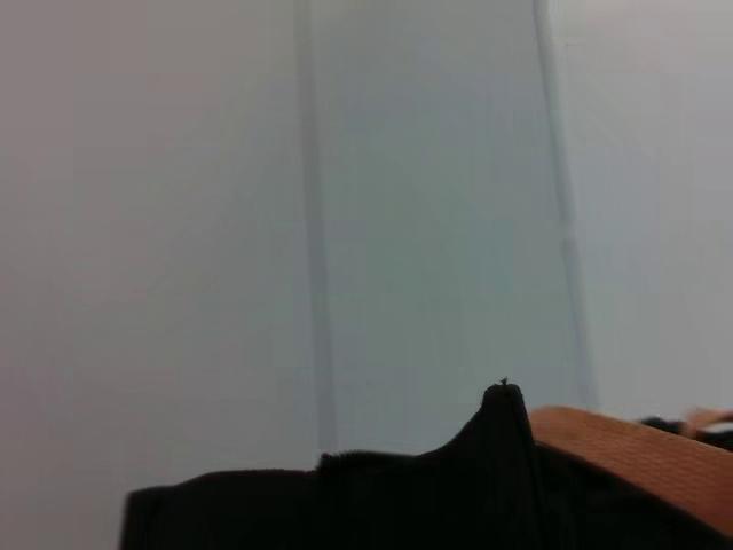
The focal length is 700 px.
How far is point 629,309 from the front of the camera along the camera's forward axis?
30.14 inches

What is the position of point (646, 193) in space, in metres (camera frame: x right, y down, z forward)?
(0.313, -0.093, 0.767)

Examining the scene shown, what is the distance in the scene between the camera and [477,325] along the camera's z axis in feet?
2.220

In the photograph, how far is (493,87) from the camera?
775mm

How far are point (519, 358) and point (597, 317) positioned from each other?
0.131 meters

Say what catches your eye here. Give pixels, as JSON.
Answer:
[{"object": "strap", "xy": [641, 453]}]

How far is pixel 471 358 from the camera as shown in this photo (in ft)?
2.176

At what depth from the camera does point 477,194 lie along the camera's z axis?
71.6 centimetres

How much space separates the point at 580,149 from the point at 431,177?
243mm

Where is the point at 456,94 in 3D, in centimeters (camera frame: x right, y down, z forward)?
(10.1, -19.1, 72.7)

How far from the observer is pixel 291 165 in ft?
1.855

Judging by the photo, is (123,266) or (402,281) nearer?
(123,266)

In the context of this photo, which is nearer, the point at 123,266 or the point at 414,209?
the point at 123,266

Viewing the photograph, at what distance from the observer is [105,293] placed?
44.4cm

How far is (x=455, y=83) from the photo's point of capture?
73.0 centimetres

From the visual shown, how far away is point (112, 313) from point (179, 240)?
71mm

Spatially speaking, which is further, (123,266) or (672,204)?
(672,204)

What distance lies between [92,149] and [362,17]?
1.018 ft
